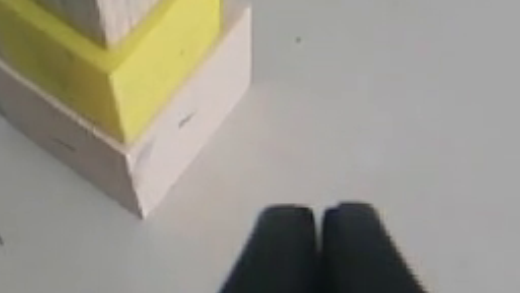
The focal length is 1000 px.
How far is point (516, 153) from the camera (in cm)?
47.3
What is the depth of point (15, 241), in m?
0.440
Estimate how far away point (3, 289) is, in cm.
43.0
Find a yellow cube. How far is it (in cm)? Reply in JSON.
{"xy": [116, 86], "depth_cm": 33.7}
